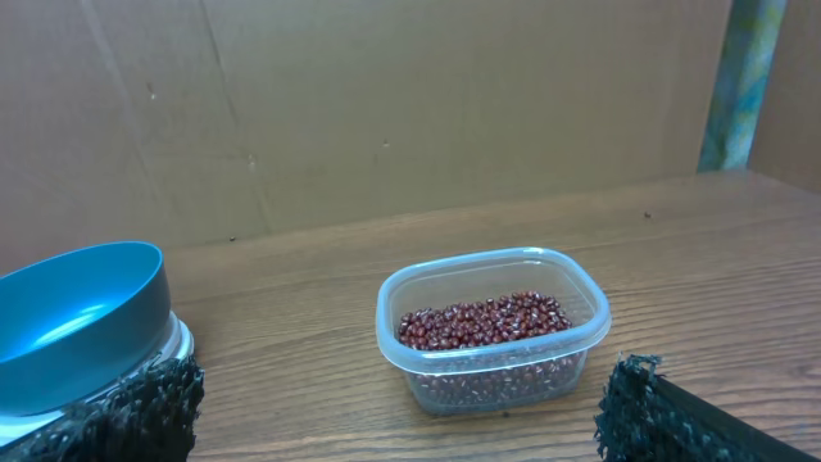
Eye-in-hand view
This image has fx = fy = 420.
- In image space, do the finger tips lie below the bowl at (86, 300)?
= yes
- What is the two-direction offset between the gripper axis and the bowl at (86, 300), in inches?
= left by 12.3, down by 6.2
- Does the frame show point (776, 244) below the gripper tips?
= no
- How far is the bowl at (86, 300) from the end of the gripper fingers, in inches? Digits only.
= 17.1
